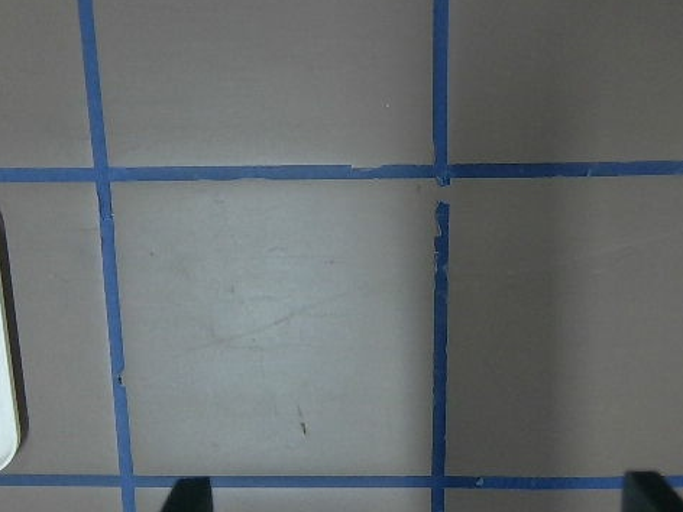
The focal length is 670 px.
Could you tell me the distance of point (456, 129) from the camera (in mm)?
460

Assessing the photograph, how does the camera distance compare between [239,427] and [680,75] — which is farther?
[239,427]

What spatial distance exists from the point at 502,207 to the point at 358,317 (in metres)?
0.131

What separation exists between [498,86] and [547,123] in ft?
0.141

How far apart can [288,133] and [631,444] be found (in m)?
0.344

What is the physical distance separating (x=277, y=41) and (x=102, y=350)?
0.261m

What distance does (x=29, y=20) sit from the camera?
46.0 centimetres

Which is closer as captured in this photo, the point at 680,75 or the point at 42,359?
the point at 680,75

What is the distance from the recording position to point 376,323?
49.2cm

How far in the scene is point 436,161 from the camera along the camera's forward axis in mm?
465

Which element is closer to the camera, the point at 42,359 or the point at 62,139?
the point at 62,139

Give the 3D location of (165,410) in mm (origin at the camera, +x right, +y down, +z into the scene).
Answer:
(-133, 117, 515)

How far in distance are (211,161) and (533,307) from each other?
9.94 inches

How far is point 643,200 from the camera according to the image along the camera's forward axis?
463 millimetres

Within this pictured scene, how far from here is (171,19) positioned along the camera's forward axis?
45.5cm

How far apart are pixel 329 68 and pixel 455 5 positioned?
9.4 cm

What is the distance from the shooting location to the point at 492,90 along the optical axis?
45.3cm

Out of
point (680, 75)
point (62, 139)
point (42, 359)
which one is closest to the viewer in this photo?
point (680, 75)

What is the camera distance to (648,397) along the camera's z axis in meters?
0.493

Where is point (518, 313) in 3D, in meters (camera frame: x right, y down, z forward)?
(0.129, 0.042, 0.485)

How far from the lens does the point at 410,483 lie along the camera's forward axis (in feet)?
1.698

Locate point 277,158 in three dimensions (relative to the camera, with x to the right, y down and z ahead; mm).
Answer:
(-45, -68, 471)

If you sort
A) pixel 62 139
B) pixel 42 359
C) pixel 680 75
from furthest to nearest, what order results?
pixel 42 359
pixel 62 139
pixel 680 75
